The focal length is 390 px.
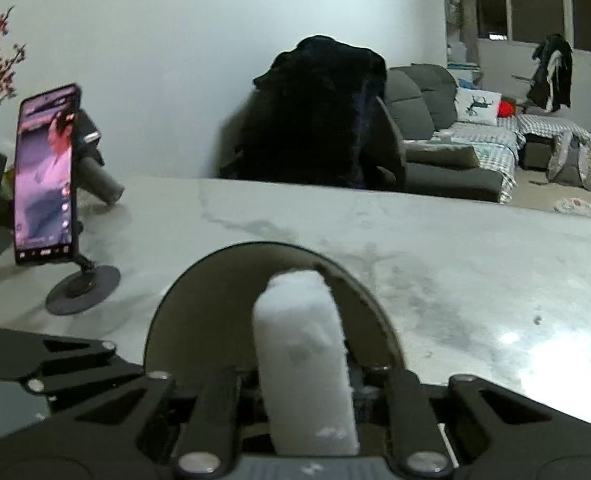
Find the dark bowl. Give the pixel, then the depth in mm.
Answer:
[210, 314], 162 mm

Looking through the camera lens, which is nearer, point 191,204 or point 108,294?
point 108,294

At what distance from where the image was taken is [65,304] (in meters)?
0.341

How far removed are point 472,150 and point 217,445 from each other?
4.271 ft

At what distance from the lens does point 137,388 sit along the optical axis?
0.270 ft

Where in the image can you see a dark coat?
[319,116]

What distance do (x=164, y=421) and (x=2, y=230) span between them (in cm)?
48.7

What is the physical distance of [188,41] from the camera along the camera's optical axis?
103.4 cm

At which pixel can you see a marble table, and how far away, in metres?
(512, 272), 0.304 metres

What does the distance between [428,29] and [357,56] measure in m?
2.637

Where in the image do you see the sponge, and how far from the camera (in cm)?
[304,366], 7.7 cm

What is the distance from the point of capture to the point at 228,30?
3.796 ft

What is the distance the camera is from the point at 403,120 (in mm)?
2014

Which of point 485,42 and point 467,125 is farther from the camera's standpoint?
point 485,42

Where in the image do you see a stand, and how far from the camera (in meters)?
(83,289), 0.356 meters

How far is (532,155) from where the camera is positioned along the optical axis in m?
2.623

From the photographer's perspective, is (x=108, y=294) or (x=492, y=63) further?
(x=492, y=63)

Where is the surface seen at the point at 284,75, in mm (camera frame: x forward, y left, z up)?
(1088, 38, 491)

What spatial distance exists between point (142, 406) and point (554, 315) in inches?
11.31

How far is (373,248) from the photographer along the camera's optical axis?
0.376 meters

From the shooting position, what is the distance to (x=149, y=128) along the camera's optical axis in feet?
3.264

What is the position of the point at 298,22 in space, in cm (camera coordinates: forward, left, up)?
(146.5, -0.1, 92.1)
